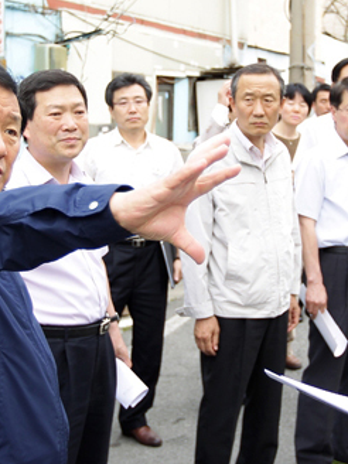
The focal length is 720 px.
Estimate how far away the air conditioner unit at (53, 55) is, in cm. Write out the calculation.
Endpoints: (34, 56), (68, 56)
Physical size ≈ 31.5 cm
Size in the image = 68 - 34 = 34 px
Depth = focal length × physical size / size in the image = 720 × 31.5 / 34 = 667.1 cm
